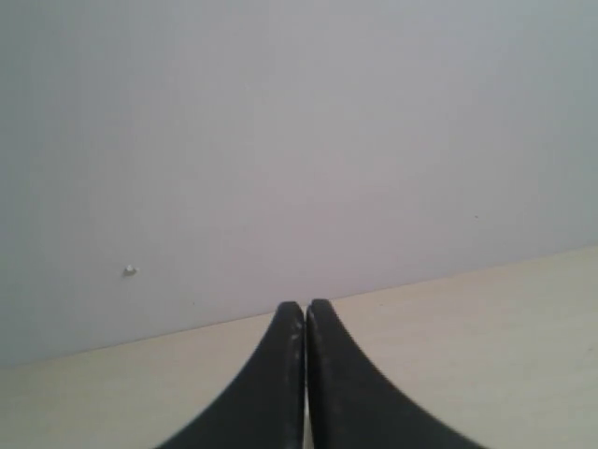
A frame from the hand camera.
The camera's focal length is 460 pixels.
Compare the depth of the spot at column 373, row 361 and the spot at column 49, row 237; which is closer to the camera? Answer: the spot at column 373, row 361
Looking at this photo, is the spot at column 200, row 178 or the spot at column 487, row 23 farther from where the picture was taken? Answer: the spot at column 200, row 178
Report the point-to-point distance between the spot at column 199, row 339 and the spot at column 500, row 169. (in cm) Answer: approx. 50.4 centimetres
